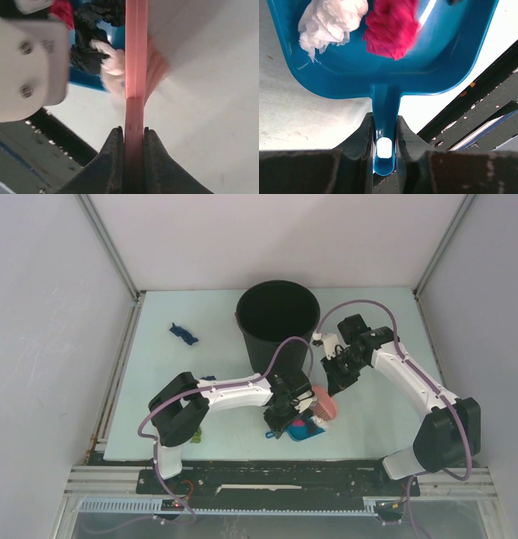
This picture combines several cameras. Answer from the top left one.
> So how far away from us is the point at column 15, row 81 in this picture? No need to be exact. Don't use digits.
One hundred thirty-seven millimetres.
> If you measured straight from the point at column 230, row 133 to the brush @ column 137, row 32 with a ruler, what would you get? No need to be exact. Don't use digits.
One hundred seventy-six millimetres.
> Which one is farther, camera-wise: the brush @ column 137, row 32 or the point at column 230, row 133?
The point at column 230, row 133.
